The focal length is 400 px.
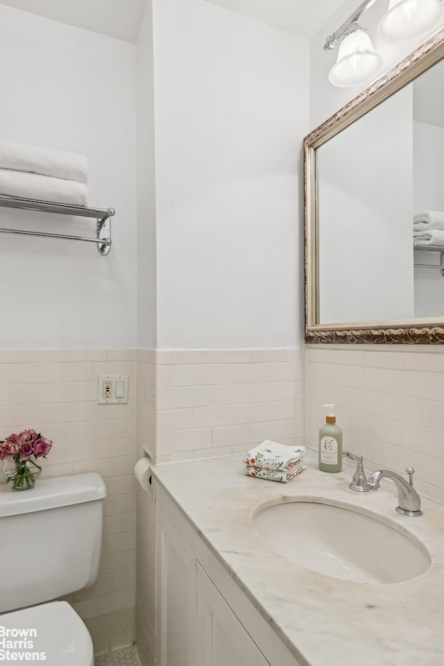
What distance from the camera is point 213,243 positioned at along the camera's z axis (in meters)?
1.43

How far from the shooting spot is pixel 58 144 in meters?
1.53

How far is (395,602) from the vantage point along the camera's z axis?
2.15ft

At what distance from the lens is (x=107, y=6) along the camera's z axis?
1456 millimetres

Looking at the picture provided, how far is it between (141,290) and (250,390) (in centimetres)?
57

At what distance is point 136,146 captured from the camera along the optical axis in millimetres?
1650

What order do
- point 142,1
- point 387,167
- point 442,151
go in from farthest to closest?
point 142,1 → point 387,167 → point 442,151

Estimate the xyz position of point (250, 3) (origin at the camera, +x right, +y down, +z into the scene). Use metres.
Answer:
(0.10, -1.17, 1.43)

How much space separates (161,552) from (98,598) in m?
0.52

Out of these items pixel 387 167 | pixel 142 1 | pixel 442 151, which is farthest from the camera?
pixel 142 1

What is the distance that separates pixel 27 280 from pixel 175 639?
125 centimetres

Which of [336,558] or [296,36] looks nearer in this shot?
[336,558]

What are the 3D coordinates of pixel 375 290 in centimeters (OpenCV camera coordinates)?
(47, -13, 124)

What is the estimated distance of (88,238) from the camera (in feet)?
5.09

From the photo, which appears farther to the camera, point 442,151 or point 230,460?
point 230,460

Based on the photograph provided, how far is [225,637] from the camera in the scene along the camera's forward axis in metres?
0.80

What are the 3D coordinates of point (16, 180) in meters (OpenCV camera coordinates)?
(-0.67, -0.50, 1.32)

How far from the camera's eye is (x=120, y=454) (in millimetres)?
1609

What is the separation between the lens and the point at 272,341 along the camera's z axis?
1.53 meters

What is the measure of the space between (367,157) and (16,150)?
1135 millimetres

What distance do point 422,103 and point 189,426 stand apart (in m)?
1.18

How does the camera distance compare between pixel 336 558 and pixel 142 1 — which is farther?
pixel 142 1

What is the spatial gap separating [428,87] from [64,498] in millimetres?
1627
